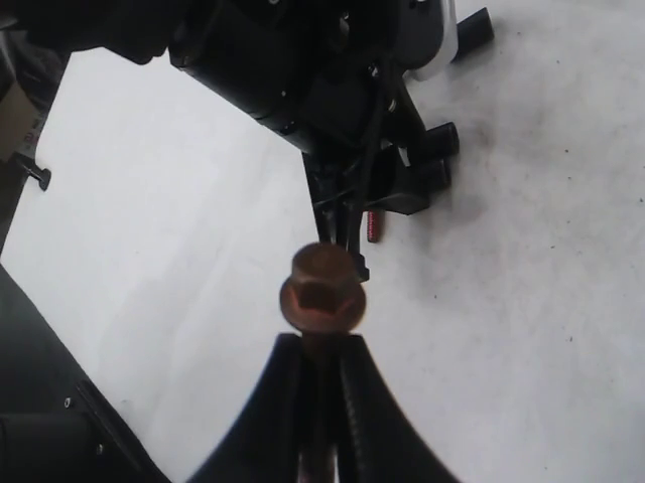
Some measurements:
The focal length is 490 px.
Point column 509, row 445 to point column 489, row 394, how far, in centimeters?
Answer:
2.7 centimeters
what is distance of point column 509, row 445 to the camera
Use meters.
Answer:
0.269 meters
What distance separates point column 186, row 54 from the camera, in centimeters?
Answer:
20.8 centimeters
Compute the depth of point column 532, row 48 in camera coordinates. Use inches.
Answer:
11.9 inches
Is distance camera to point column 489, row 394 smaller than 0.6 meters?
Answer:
yes
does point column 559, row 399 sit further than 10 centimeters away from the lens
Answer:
yes
